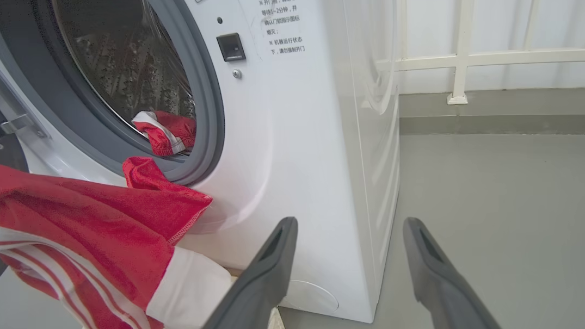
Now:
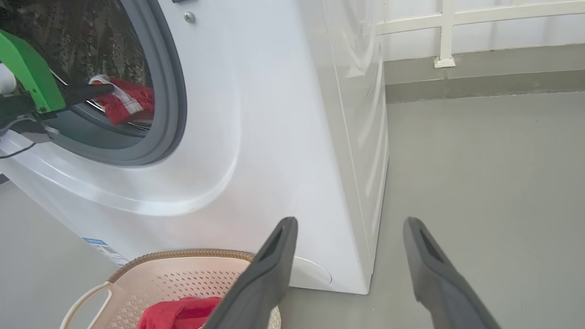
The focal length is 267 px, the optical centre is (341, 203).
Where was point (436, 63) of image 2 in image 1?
[449, 100]
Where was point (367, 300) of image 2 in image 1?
[371, 328]
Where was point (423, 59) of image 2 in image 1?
[437, 94]
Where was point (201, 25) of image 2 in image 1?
[246, 80]
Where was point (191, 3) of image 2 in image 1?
[240, 63]
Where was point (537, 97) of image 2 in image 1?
[546, 137]
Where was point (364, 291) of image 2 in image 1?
[369, 319]
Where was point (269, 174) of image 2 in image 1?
[290, 206]
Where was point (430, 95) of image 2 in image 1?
[442, 130]
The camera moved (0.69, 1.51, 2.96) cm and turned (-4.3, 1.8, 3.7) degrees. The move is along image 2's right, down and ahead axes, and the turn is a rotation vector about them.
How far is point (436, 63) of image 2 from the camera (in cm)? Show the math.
Same point in image 1: (449, 100)
Lens distortion: small
Corrected for the turn = (449, 100) rotated by (4.3, -1.8, -3.7) degrees = (435, 71)
Disparity in y = 71 - 63 = 8 px, too small to triangulate
Depth by eye ≈ 98.7 cm
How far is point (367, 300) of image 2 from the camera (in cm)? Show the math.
Same point in image 1: (371, 328)
Lens distortion: small
Corrected for the turn = (371, 328) rotated by (4.3, -1.8, -3.7) degrees = (369, 302)
Disparity in x = 369 - 367 = 2 px, too small to triangulate
Depth by eye ≈ 47.2 cm
